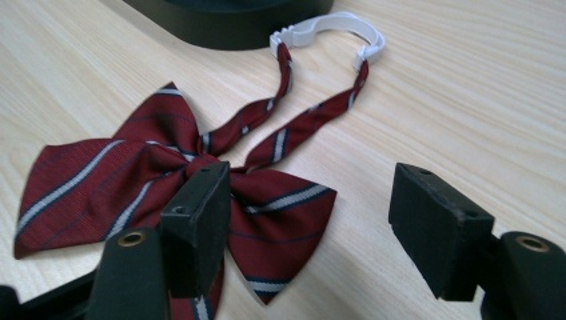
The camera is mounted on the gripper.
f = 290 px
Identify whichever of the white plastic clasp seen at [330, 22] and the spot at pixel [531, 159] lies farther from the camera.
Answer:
the white plastic clasp seen at [330, 22]
